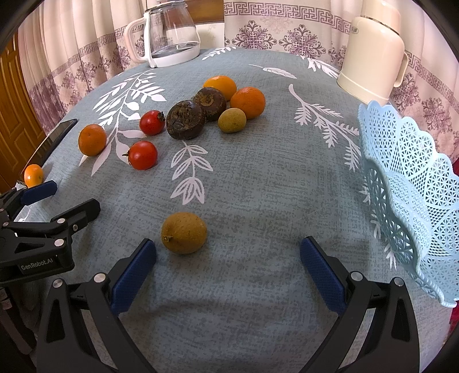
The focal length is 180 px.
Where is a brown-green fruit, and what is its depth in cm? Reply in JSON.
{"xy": [183, 232], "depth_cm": 9.6}
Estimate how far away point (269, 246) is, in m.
0.11
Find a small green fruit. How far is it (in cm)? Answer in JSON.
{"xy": [232, 120], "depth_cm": 16.0}
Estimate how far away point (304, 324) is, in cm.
7.4
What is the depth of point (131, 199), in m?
0.13
